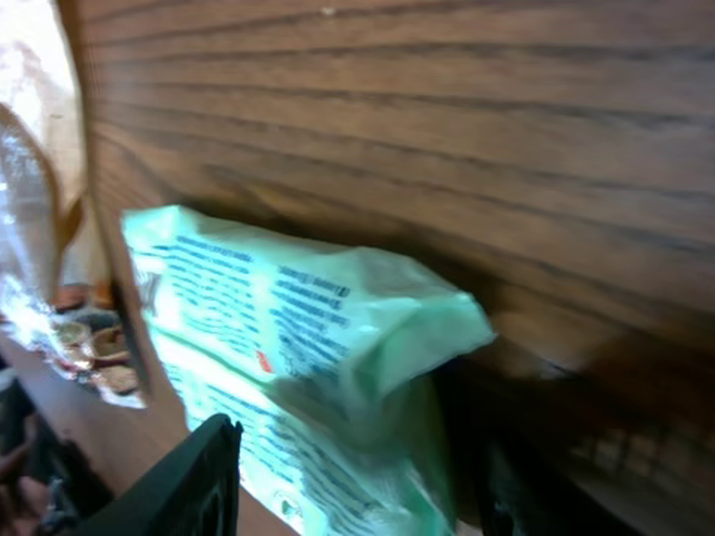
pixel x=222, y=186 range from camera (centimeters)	13.3
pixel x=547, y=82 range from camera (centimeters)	6.6
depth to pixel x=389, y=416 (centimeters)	8.6
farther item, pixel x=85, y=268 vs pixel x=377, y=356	pixel x=85, y=268
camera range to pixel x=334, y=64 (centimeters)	9.1
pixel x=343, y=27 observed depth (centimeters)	8.7
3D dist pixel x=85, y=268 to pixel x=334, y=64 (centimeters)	16.9
